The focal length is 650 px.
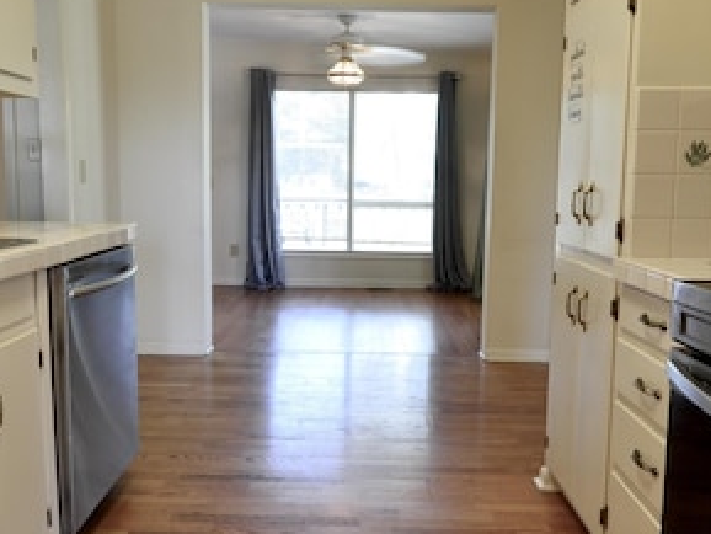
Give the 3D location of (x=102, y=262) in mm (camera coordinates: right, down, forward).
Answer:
(-803, -17, 1978)

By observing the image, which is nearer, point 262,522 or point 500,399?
point 262,522

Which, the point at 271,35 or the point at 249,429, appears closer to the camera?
the point at 249,429

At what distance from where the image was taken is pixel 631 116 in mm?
1827

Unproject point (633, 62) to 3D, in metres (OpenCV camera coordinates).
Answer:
(0.74, -0.55, 1.80)

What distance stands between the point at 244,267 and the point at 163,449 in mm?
4158

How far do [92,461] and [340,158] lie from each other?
519 centimetres

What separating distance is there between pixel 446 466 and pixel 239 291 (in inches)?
163

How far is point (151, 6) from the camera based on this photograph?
3775 mm

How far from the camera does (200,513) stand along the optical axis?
2.20 meters

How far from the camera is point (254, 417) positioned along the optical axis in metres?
3.08

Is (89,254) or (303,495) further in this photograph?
(303,495)

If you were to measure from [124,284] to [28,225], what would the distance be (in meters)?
0.43

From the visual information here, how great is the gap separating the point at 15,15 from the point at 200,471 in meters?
1.77

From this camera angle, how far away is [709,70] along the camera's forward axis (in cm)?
180

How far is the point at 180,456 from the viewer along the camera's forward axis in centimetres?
263

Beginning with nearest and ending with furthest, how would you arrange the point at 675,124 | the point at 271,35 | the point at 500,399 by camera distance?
the point at 675,124, the point at 500,399, the point at 271,35

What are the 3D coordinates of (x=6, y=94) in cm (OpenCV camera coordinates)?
(-122, -60, 214)

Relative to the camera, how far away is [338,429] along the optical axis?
298cm

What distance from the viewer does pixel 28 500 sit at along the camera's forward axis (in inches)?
64.3

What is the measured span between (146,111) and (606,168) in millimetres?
2842

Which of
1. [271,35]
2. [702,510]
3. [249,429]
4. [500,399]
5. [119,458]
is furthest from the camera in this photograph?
[271,35]

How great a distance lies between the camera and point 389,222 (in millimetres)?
6954
